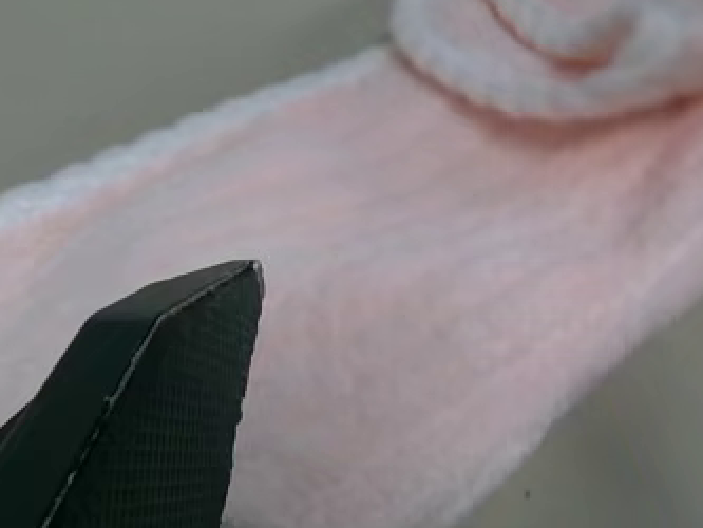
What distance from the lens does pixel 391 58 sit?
0.221 m

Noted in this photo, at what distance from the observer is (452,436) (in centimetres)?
14.7

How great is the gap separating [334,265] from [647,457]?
0.233ft

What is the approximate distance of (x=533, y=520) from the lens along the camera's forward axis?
0.139m

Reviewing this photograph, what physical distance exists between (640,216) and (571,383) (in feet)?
0.155

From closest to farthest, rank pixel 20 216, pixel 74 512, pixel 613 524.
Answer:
1. pixel 74 512
2. pixel 613 524
3. pixel 20 216

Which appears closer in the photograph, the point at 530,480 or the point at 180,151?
the point at 530,480

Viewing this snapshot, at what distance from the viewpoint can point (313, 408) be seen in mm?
151

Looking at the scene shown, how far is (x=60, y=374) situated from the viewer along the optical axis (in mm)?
74

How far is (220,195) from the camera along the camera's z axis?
18.5 cm

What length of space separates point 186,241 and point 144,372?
0.104m

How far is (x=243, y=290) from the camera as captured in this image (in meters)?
0.101

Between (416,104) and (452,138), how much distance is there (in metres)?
0.015

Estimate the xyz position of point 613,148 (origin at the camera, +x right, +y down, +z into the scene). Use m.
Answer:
(0.062, -0.027, 0.190)

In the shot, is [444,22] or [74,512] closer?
[74,512]

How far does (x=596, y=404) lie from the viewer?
151 millimetres

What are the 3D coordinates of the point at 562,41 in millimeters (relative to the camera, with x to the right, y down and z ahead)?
(55, -58, 210)

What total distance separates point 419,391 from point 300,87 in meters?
0.098

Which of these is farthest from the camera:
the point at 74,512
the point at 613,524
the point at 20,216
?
the point at 20,216

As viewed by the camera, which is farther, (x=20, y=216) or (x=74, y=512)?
(x=20, y=216)

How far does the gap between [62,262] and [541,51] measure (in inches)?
5.00

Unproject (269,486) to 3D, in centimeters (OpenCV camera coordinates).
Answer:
(-1.3, 3.6, 14.2)

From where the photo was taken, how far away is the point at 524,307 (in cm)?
16.4
